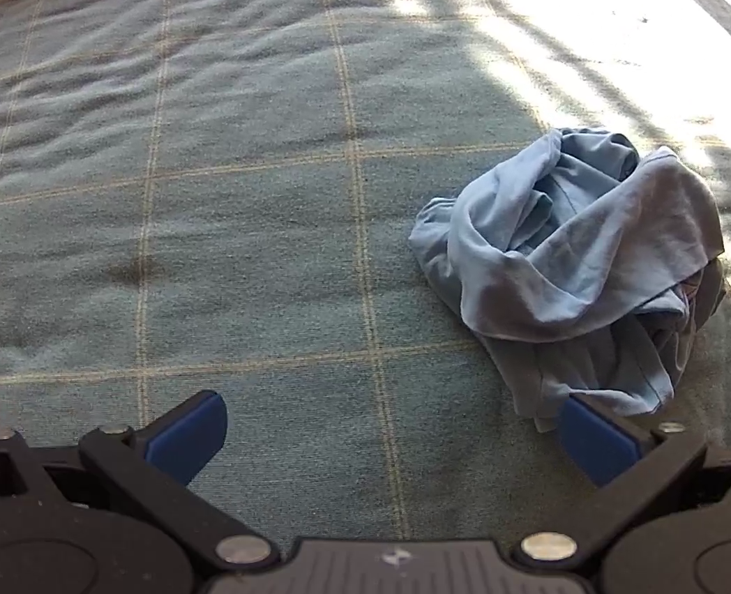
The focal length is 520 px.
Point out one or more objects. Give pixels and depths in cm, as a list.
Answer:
- green checked blanket [158,194]: 35.9 cm
- crumpled light-blue garment [577,264]: 28.5 cm

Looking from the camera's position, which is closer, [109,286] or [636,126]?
[109,286]

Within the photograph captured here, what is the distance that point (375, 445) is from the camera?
0.32 meters

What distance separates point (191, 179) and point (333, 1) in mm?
221

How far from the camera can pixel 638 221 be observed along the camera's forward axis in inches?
11.46

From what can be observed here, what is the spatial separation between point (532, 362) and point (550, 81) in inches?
10.76

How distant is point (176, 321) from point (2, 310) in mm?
149

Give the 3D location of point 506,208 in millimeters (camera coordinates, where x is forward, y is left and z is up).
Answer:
(301, -84, 53)

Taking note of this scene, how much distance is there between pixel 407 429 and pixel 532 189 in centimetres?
17.5

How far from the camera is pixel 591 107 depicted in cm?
40.8

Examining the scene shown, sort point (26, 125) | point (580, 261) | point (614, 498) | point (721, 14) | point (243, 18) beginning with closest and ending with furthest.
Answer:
point (614, 498), point (580, 261), point (26, 125), point (243, 18), point (721, 14)

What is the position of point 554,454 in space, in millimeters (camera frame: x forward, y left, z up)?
(325, -126, -108)

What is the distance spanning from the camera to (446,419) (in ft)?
1.07

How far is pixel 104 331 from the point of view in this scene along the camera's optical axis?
0.33 m

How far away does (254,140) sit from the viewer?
376 mm

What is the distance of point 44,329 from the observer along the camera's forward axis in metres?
0.32

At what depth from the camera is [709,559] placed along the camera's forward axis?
0.05 meters

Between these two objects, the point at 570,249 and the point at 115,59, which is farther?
the point at 115,59
